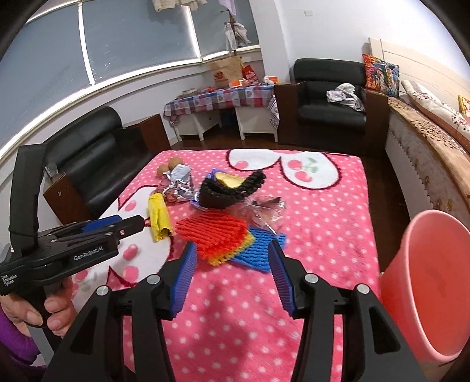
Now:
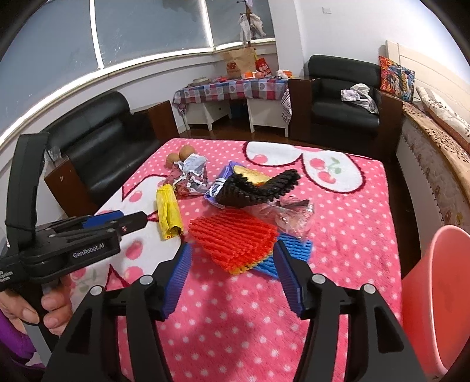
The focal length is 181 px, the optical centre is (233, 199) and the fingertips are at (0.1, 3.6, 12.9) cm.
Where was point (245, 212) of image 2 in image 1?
[225, 212]
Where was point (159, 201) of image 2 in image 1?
[151, 207]
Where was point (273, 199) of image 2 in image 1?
[244, 198]
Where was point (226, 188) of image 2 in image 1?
[201, 190]
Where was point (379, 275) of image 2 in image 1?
[354, 262]
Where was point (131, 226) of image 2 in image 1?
[128, 230]
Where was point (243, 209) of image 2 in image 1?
[224, 210]
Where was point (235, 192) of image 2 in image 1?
[208, 193]
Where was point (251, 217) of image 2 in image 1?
[226, 214]
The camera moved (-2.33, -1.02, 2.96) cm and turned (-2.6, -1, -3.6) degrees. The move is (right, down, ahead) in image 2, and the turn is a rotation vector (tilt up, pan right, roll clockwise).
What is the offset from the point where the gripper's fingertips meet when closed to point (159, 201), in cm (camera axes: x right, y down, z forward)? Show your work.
Same point in image 1: (151, 207)
Lens distortion: small
Corrected for the turn = (151, 207) rotated by (2.6, 1, 3.6) degrees = (155, 194)
Disparity in y = 194 - 201 = -7 px, too small to triangulate
Depth by eye ≈ 26.0 cm
Right of the camera ≈ -11.3 cm
Down from the camera ≈ 0.3 cm
Offset = (right, down, depth) - fingertips = (-11.3, 0.3, 26.0) - (0.1, 3.6, 12.9) = (-11.4, -3.3, 13.1) cm
Would the fingertips close on that exact spot? no
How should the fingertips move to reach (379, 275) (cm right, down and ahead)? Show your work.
Same point in image 1: (354, 262)
Lens distortion: too large to triangulate
Depth by eye ≈ 13.9 cm
Right of the camera ≈ 16.3 cm
Down from the camera ≈ 8.5 cm
Offset = (right, down, depth) - fingertips = (16.3, 8.5, 13.9) - (0.1, 3.6, 12.9) = (16.2, 4.9, 1.0) cm
Would the fingertips close on that exact spot? no
